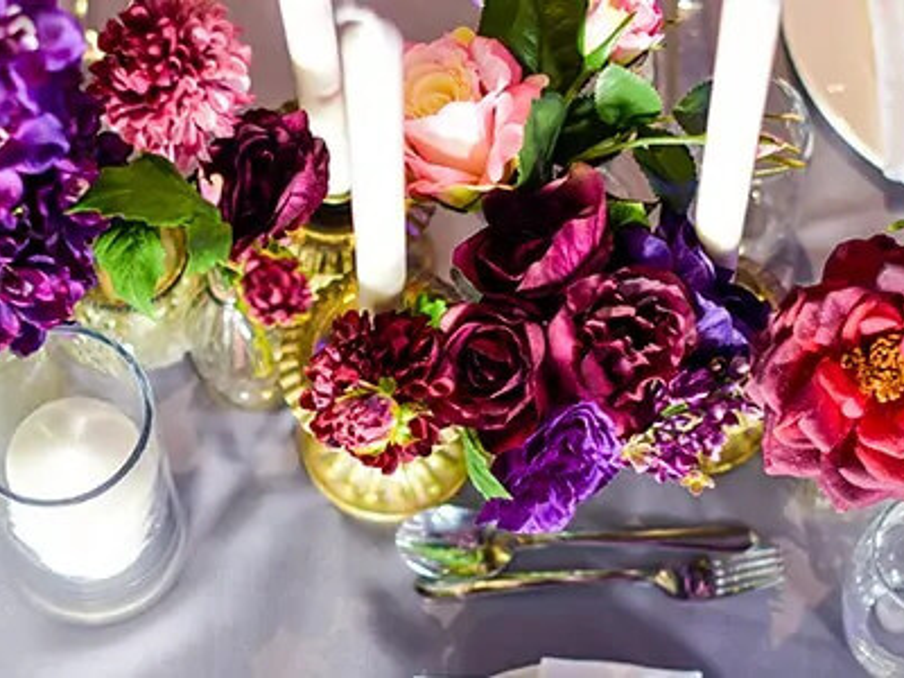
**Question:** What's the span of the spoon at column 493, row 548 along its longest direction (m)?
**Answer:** 0.19 meters

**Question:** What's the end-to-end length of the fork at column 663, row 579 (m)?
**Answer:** 0.19 meters

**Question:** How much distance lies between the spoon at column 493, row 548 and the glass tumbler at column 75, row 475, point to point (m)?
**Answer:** 0.22 meters

